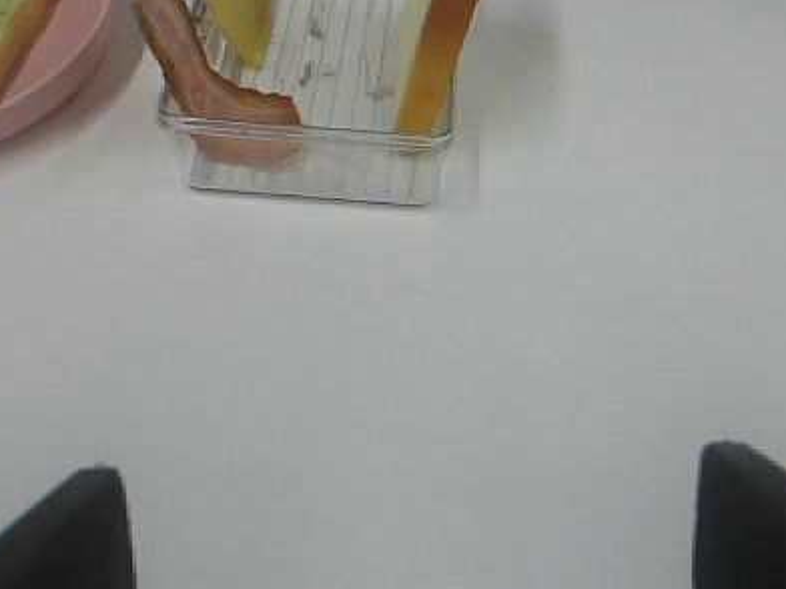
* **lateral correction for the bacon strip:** Left
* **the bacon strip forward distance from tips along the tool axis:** 35.9 cm
